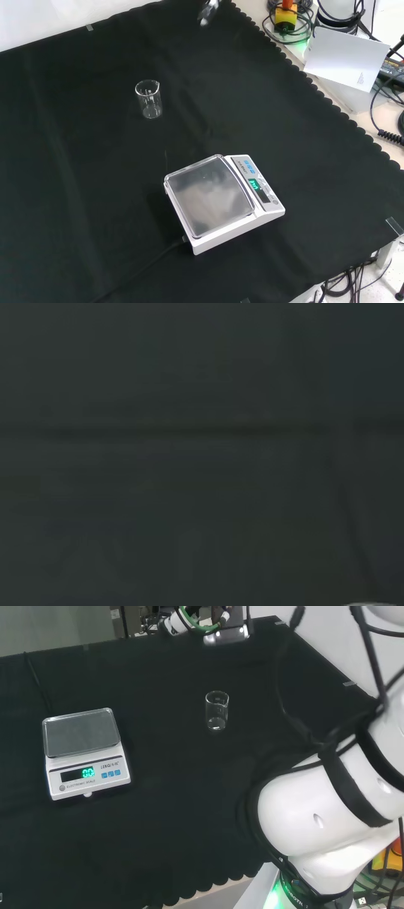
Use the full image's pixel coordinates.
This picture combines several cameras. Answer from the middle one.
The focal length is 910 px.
please estimate depth for the surface at 142,392
[mm] -> About 683 mm from the camera.
How far is the surface at 380,590 located from the surface at 142,392 in mm? -> They're about 240 mm apart.
How far does the surface at 239,542 lie from the point of view of this shot in mm? -> Close to 567 mm.
I'm wondering how far the surface at 398,333 is from the surface at 80,362. [mm] -> About 258 mm.
I need to know if the surface at 325,588 is closer than 240 mm to the camera. (yes/no) -> No.
Range to the surface at 80,362 in mm? -> Depth: 710 mm.
Say the depth of the surface at 380,590. [mm] -> About 543 mm.
Seen from the camera, which is farther off, the surface at 155,507 or the surface at 398,333? -> The surface at 398,333 is deeper.
